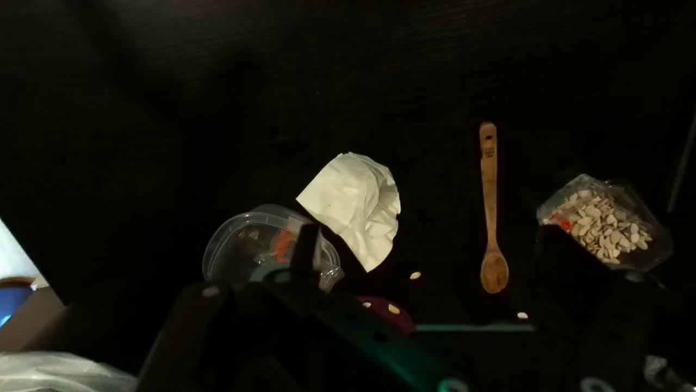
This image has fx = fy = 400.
will need to grip the white paper towel, how wide is it
Use centimeters.
About 14.1 cm, judging by the image.

